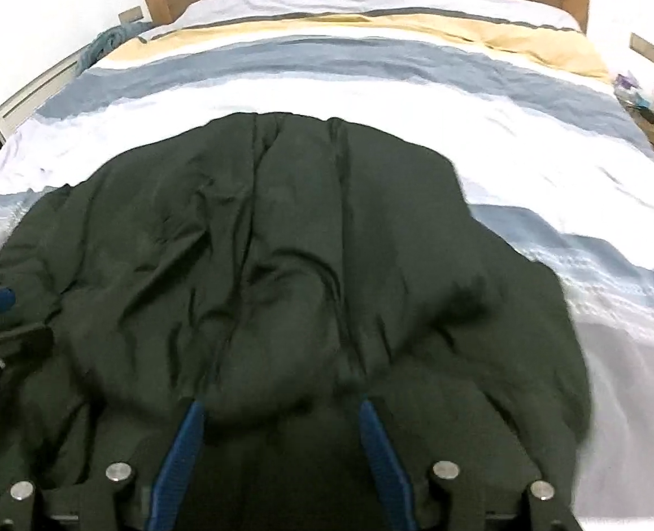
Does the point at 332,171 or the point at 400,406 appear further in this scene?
the point at 332,171

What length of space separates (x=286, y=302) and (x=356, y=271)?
3.6cm

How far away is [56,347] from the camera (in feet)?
0.499

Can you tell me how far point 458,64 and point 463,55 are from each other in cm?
9.1

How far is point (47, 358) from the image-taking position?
143mm

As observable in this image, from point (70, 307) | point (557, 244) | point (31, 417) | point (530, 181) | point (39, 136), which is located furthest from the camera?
point (39, 136)

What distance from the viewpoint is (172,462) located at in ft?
0.225

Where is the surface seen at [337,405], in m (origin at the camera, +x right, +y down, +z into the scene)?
(0.005, 0.057, 0.135)

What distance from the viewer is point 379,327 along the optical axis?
0.497 feet

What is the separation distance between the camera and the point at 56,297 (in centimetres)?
19.4

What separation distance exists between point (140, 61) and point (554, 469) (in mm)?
1308

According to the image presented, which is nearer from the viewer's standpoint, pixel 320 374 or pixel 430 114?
pixel 320 374

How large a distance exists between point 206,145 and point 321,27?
0.861 metres

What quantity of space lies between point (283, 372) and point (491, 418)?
0.296 feet

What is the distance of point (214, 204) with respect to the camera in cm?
17.4

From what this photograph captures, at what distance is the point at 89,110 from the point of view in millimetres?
664

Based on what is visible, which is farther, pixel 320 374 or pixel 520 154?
pixel 520 154

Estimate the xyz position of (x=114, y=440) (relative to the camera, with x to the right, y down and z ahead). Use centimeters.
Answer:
(-9.6, 7.9, 12.1)

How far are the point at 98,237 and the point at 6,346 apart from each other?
0.105 meters

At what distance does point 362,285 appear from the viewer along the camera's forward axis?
15.6 cm

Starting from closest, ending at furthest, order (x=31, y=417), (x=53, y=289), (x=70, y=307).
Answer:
1. (x=31, y=417)
2. (x=70, y=307)
3. (x=53, y=289)

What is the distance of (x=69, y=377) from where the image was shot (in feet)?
0.452

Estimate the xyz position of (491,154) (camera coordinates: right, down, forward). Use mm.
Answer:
(200, -139, 372)
